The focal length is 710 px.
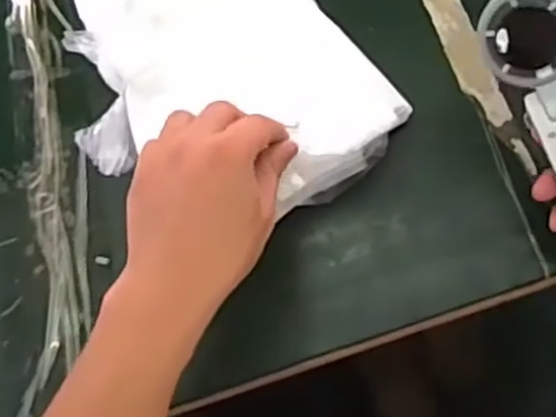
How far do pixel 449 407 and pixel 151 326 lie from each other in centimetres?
87.7

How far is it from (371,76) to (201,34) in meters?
0.121

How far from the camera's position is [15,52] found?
22.93 inches

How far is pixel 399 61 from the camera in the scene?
0.521 metres

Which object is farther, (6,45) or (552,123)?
(6,45)

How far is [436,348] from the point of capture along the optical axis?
3.831 ft

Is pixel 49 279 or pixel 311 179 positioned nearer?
pixel 311 179

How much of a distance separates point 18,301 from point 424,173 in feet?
0.935

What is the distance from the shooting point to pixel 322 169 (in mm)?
464

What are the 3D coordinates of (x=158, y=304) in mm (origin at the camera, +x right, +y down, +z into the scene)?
(-57, 45, 375)

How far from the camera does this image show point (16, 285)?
523mm

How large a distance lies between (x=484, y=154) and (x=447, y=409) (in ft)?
2.452

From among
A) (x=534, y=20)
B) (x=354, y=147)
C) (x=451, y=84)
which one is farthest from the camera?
(x=451, y=84)

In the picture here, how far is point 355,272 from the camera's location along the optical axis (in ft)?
1.591

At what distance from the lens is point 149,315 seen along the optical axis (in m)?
0.373

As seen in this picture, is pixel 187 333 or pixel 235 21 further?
pixel 235 21

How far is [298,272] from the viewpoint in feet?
1.616

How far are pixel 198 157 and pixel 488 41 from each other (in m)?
0.175

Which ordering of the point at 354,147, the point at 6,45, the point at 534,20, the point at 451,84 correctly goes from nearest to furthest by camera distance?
the point at 534,20 → the point at 354,147 → the point at 451,84 → the point at 6,45

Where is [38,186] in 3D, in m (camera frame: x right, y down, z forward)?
(-0.168, -0.019, 0.542)

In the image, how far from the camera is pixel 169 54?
0.493 m

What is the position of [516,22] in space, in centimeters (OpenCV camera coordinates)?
(13.5, -10.4, 37.9)

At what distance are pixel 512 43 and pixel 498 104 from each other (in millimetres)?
123
